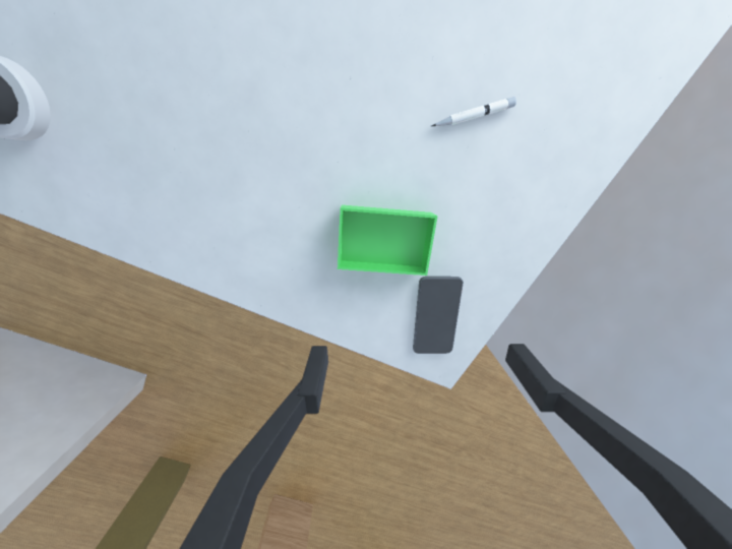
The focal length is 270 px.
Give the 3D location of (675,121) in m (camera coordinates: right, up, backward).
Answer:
(0.686, 0.339, -0.589)

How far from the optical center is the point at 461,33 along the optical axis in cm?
31.3

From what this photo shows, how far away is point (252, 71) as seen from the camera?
322 mm

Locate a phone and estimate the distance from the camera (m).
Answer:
(436,314), 0.441 m

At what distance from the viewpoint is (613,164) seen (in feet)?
1.213

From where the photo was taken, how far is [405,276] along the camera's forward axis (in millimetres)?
423

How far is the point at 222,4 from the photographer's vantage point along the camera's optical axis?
0.299m

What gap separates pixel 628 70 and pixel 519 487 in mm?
2449

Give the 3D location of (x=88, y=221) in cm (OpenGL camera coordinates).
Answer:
(-39.8, 7.7, -38.1)

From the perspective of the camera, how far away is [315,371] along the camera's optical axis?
0.136m

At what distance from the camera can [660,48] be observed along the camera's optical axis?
32.3 centimetres

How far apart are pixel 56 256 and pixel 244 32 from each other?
1.550 m

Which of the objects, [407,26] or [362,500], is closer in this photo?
[407,26]

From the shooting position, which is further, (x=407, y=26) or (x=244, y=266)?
(x=244, y=266)

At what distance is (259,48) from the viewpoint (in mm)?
314

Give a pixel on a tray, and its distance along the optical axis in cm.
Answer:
(385, 240), 39.8 cm

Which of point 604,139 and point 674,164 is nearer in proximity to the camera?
point 604,139

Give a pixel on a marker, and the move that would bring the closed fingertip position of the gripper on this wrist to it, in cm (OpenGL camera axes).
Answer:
(478, 112), offset (11.1, 25.0, -17.5)

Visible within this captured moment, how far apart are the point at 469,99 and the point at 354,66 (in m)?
0.149

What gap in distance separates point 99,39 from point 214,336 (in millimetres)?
1299
